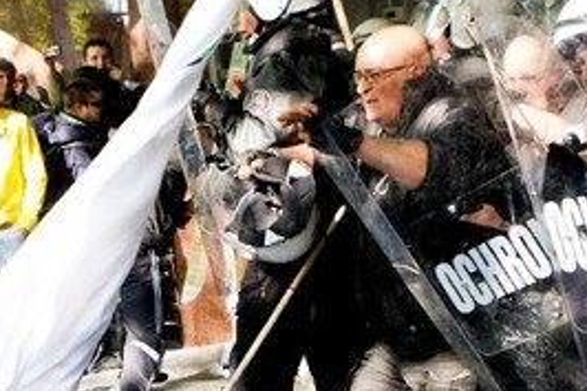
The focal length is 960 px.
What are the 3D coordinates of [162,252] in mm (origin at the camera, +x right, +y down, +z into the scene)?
(-680, 299, 4993)

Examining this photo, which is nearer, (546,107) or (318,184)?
(546,107)

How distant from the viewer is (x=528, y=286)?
84.0 inches

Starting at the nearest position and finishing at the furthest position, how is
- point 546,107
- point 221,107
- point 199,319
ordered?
1. point 546,107
2. point 221,107
3. point 199,319

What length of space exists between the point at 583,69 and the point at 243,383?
7.18 ft

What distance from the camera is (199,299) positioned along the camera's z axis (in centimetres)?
662

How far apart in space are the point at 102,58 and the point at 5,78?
859mm

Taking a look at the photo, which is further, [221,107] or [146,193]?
[221,107]

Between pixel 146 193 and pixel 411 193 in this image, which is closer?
pixel 146 193

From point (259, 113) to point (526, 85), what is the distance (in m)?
1.75

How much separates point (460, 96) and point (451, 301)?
55 cm

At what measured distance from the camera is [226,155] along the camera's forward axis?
3.95 meters

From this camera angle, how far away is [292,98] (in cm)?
361

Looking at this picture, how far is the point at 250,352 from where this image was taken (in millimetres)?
3670

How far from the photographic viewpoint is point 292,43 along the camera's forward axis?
3.73m

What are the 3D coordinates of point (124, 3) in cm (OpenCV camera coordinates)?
(-257, -293, 1479)

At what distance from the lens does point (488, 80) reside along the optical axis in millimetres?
2486

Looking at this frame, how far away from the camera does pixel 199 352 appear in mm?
6714

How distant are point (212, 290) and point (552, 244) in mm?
4582

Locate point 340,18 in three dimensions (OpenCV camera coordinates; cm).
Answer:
(19, -68, 374)

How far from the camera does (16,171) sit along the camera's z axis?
5.51m

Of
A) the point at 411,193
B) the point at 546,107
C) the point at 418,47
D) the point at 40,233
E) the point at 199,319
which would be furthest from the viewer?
the point at 199,319

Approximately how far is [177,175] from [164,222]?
248 mm
